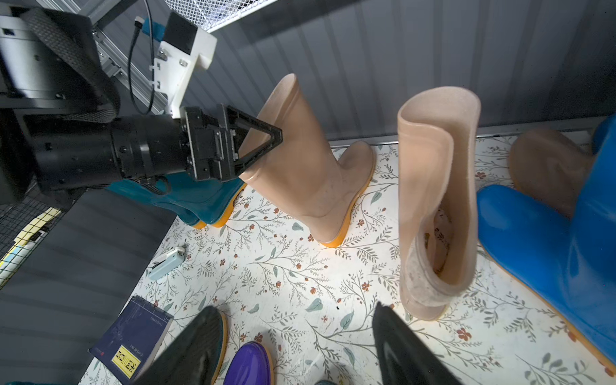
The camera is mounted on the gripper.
Operator: Give the depth of the surface at [149, 287] relative to the camera.
Robot: roughly 0.611 meters
Operator: Say whether the surface at [509, 242] sits closer to the lens than the surface at [323, 250] does.
Robot: yes
Operator: please estimate depth for the surface at [256, 161]
Robot: roughly 0.247 meters
Operator: Report the depth value at the surface at [393, 102].
Robot: roughly 0.498 meters
Operator: What's the depth of the surface at [375, 369] in this frame?
Robot: roughly 0.336 meters
Operator: Estimate the distance between the camera and the surface at [484, 139].
Robot: roughly 0.453 meters
Operator: How far is it from the surface at [375, 369] over to the surface at [393, 102]?
Robot: roughly 0.457 meters
